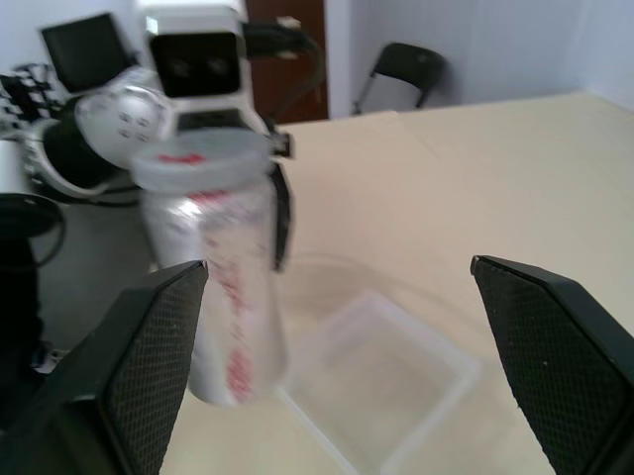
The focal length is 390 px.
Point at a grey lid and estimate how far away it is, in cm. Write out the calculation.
Location: (205, 158)
Opposite edges: (130, 166), (269, 154)
Size in pixels = sqrt((269 - 130)^2 + (166 - 154)^2) = 140 px
Actual size ≈ 4.9 cm
Distance = focal length * actual size / size in pixels = 390 * 4.9 / 140 = 13.7 cm
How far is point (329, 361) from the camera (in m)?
0.306
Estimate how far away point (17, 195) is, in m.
0.285
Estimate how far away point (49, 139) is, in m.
0.272
